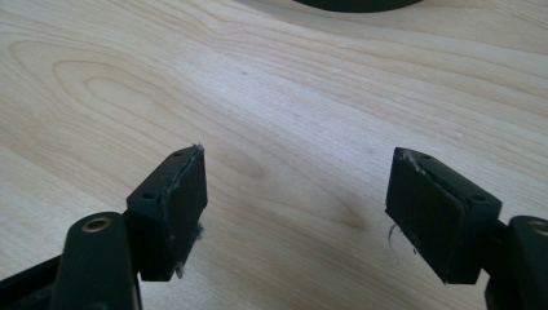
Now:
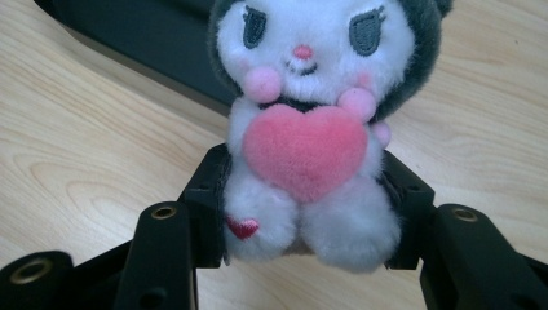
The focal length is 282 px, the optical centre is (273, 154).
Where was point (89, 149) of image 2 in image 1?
[85, 25]
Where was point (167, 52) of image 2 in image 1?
out of view
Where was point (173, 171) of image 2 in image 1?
[192, 46]
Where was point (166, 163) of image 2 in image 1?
[182, 38]
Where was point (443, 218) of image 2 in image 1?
on the gripper
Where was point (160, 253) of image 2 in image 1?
on the gripper
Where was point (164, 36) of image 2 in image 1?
out of view
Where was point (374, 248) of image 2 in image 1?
moved
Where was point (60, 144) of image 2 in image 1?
[48, 20]
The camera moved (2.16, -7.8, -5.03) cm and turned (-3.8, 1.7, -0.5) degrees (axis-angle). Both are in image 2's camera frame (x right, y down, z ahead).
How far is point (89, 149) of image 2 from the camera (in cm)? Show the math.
Match in image 1: (85, 25)
Lens distortion: small
With the camera's turn undone = (85, 25) rotated by (3.8, -1.7, 0.5) degrees = (67, -3)
Disparity in y = -3 - 149 = -152 px
Pixels from centre = -3 - 154 = -157 px
Depth = (focal length · move down - pixels from centre · move ahead) / disparity = (282 · (-7.8) - (-157) · (-5.03)) / (-152) = (-2199.6 - 789.71) / (-152) = -2989.31 / (-152) = 19.7 cm
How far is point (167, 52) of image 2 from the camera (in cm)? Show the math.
Match in image 1: out of view, so can't triangulate
Depth ≈ 21.1 cm
